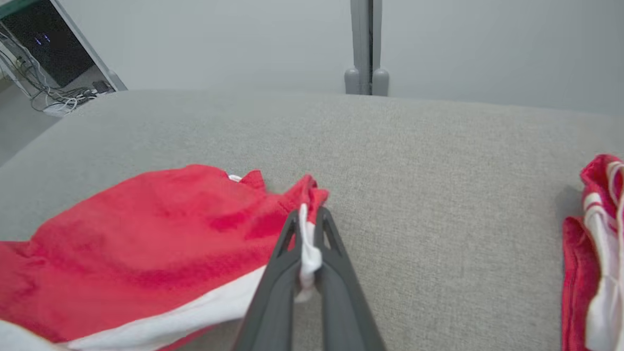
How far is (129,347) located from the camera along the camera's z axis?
0.477 feet

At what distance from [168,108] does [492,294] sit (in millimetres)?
492

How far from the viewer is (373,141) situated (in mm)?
295

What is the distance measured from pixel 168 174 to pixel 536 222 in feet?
0.994

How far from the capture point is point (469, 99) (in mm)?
638

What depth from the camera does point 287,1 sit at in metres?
0.623

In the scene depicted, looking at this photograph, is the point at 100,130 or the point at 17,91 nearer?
the point at 100,130

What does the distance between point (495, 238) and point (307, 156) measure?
185 millimetres

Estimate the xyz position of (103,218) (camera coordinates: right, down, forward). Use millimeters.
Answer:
(-169, 35, 202)

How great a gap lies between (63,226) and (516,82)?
0.779 meters

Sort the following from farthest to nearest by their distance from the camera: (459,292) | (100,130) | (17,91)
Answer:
(17,91), (100,130), (459,292)

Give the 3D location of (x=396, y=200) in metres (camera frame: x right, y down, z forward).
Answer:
(0.075, 0.022, 0.234)

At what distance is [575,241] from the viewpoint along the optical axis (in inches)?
7.19

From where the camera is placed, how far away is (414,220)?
21.7 cm

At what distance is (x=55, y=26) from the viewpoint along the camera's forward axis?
5.329 feet

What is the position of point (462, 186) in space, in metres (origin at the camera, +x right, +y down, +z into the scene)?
(0.134, 0.010, 0.236)

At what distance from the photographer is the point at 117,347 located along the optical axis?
0.474 ft

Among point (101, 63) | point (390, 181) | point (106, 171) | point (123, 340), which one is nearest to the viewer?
point (123, 340)

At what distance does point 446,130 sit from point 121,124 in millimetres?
486

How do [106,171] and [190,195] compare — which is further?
[106,171]

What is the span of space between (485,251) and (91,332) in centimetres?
27.6

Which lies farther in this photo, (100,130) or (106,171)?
(100,130)

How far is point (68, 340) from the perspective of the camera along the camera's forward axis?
15.2cm
